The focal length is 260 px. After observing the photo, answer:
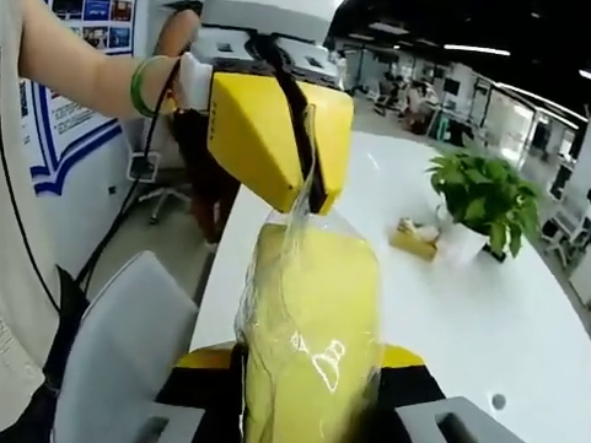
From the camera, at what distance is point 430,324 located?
0.480 meters

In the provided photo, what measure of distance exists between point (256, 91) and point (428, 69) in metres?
6.533

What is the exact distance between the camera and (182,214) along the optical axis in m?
2.098

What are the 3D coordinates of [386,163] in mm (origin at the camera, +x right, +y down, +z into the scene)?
(455, -293, 1227)

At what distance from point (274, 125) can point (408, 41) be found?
6.614m

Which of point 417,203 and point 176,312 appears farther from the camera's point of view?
point 417,203

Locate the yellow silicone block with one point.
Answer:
[305,358]

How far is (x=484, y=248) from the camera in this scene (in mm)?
708

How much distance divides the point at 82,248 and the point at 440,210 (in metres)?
2.032

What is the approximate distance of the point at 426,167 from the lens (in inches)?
50.72

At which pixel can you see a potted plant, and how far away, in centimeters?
[489,198], 49.6 centimeters

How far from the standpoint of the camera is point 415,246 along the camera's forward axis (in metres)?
0.654

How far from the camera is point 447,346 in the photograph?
431 millimetres

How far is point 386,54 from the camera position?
489.8 centimetres

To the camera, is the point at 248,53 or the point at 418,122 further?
the point at 418,122

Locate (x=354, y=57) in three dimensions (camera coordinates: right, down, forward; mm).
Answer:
(1361, -3903, 5119)

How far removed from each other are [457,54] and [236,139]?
6597 millimetres

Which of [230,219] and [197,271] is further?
[197,271]

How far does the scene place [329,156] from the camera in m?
0.071
